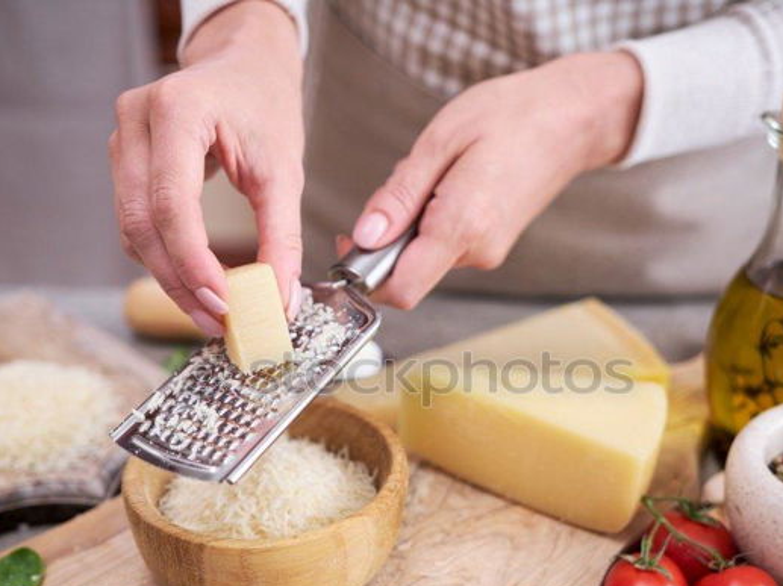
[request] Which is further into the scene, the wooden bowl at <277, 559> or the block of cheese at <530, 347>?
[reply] The block of cheese.
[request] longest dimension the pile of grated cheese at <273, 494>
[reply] Approximately 9.4 cm.
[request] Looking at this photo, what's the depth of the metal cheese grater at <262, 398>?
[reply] Approximately 71.0 cm.
